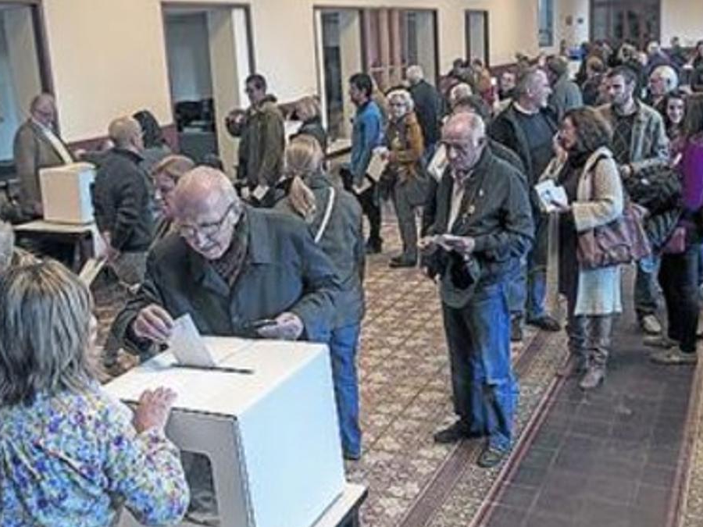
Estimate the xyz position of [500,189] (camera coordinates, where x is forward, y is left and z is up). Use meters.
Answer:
(3.33, -0.56, 0.28)

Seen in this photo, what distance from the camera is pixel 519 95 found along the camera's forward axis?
492 centimetres

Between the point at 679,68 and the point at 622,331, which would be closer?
the point at 622,331

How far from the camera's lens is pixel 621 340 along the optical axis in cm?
490

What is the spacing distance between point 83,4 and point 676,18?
61.5 ft

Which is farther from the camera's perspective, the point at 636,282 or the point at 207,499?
the point at 636,282

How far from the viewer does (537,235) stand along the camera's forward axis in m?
5.04

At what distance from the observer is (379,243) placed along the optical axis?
734 centimetres

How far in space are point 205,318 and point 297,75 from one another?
7.99m

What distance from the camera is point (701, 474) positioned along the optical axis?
3.44 meters

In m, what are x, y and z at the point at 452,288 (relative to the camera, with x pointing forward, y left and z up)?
(3.46, -0.39, -0.10)

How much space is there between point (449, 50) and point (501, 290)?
11.6 metres

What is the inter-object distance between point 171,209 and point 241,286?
34 cm

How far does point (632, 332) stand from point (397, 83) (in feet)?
23.8

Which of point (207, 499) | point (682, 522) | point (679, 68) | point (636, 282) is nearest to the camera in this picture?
point (207, 499)

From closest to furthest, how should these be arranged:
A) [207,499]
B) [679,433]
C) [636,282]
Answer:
1. [207,499]
2. [679,433]
3. [636,282]

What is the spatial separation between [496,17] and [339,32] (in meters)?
6.30

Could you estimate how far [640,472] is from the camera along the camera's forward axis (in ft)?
11.4

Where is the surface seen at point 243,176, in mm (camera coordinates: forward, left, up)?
(6773, 825, 667)

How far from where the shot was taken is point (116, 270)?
5.02m

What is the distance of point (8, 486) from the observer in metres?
1.45

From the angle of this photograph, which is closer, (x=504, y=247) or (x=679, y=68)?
(x=504, y=247)

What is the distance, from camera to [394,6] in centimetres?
1211
